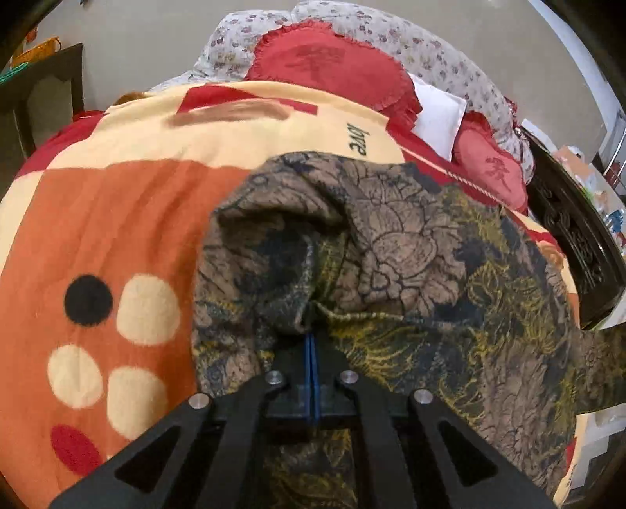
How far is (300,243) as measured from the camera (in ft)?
0.316

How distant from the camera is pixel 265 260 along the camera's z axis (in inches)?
3.76

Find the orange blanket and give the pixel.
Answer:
(98, 219)

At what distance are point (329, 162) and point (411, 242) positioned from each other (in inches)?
2.44

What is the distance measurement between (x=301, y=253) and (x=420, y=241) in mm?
69

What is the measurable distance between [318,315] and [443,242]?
9.0cm

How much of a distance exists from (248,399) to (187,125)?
7.49 inches

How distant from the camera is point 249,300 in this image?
0.092 m

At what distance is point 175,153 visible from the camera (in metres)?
0.127

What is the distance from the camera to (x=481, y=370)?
0.107m

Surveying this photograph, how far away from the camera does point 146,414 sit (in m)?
0.069

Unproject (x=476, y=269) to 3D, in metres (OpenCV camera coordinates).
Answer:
(0.116, 0.002, 0.129)

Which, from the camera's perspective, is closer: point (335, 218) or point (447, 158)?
point (335, 218)

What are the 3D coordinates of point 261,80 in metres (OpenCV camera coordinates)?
(-0.095, -0.426, 0.418)

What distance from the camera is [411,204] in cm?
13.1

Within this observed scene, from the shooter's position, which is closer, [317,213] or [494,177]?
[317,213]

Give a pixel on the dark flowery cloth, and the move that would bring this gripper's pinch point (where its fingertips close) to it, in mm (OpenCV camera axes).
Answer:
(411, 251), offset (56, -43, -17)

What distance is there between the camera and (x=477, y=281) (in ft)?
0.415

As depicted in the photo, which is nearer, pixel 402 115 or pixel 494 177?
pixel 402 115
